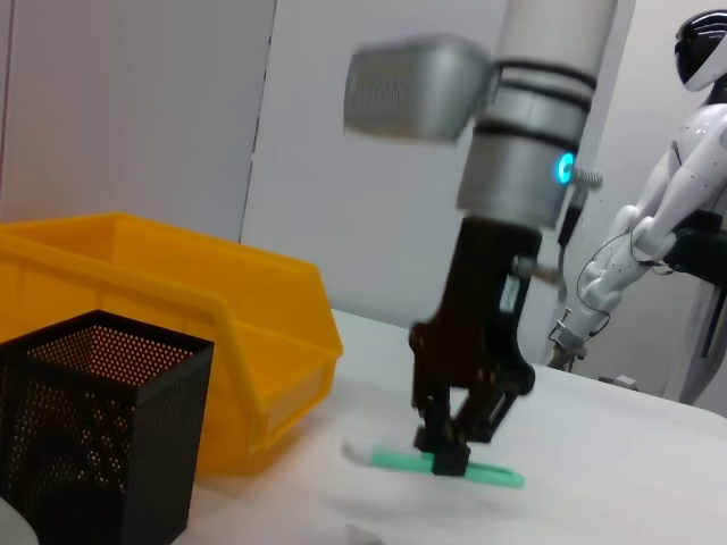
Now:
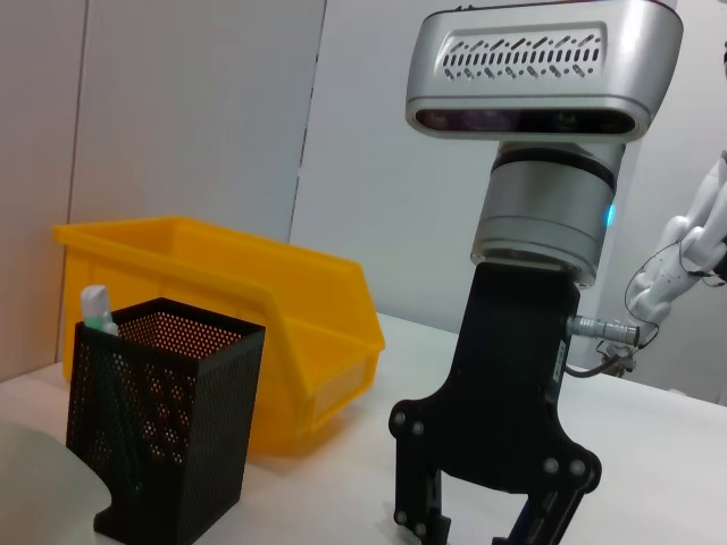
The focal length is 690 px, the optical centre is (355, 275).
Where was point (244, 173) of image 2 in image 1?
[193, 165]
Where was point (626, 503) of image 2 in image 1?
[590, 513]
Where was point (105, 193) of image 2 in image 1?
[38, 189]
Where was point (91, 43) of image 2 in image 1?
[21, 26]
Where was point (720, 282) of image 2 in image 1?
[669, 270]
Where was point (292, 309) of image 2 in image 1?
[244, 313]
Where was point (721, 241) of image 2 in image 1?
[671, 231]
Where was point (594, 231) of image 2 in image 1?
moved
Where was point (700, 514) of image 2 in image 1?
[663, 522]
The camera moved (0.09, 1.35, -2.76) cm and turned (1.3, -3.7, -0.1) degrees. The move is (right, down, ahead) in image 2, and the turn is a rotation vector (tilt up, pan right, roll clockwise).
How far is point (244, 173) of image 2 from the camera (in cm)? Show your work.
Same point in image 1: (193, 165)
Lens distortion: small
Without the rotation = (193, 165) rotated by (-1.3, 3.7, 0.1) degrees = (240, 182)
Shift in y = 182 - 173 = 9 px, too small to triangulate
Estimated depth ~ 76.6 cm
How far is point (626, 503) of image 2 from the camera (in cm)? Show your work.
Same point in image 1: (590, 513)
Lens distortion: small
Without the rotation = (590, 513) rotated by (-1.3, 3.7, 0.1) degrees = (643, 537)
Shift in y = 537 - 503 = 34 px
Pixels from centre = 537 - 275 = 262 px
Depth = (focal length * move down - pixels from centre * move ahead) / shift = (690 * 1.35 - 262 * (-2.76)) / 34 = (931.5 - (-723.12)) / 34 = 1654.62 / 34 = 48.7 cm
